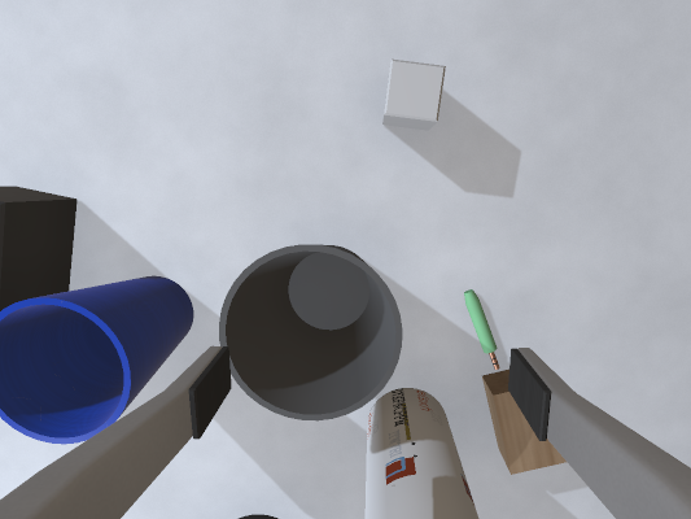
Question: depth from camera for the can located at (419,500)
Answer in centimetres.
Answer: 19.5 centimetres

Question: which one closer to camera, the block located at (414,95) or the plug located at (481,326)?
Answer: the block

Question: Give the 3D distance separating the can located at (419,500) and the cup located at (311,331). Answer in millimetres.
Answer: 127 millimetres

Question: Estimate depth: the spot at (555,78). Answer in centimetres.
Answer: 27.5 centimetres

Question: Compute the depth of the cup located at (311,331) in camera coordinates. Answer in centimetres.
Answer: 29.6 centimetres

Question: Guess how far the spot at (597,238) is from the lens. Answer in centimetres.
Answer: 28.8 centimetres

